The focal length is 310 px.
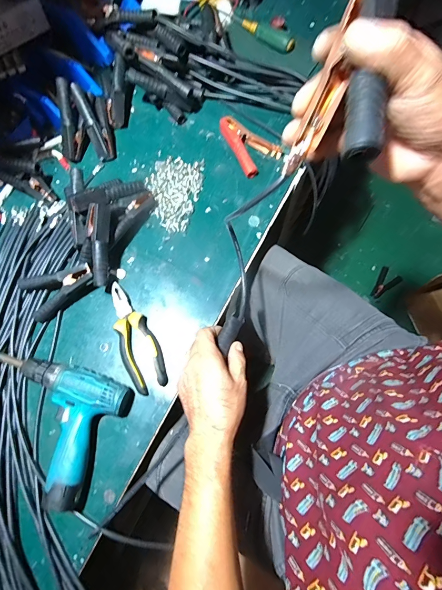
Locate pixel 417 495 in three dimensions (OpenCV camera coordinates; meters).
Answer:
(0.134, 0.138, 0.221)

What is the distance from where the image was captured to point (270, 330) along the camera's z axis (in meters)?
0.605

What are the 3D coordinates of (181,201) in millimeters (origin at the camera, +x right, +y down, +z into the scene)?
(-79, -181, 604)

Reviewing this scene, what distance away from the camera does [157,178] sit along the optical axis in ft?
2.043

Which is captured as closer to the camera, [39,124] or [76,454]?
[76,454]

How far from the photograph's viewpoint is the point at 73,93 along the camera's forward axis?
58.5cm

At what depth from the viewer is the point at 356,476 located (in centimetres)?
27.5

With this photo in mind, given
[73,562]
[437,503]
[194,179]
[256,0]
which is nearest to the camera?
[437,503]

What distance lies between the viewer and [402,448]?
0.256 meters

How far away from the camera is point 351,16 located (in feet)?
0.812

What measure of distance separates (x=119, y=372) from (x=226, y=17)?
81.8 centimetres

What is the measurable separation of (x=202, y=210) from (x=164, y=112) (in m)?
0.258

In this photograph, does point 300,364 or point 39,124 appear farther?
point 39,124

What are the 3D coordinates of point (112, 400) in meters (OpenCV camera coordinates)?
(-0.171, 0.165, 0.465)

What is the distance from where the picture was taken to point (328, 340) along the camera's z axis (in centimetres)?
52.0

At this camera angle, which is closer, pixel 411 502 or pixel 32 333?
pixel 411 502

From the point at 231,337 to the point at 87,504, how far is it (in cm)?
35.2

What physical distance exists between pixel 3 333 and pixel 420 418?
0.609 meters

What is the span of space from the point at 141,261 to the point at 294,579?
1.608ft

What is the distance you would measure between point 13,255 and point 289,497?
1.989ft

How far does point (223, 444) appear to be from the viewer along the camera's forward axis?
0.339 metres

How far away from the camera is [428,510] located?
209mm

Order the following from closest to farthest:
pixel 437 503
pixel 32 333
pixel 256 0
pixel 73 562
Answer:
pixel 437 503 < pixel 73 562 < pixel 32 333 < pixel 256 0
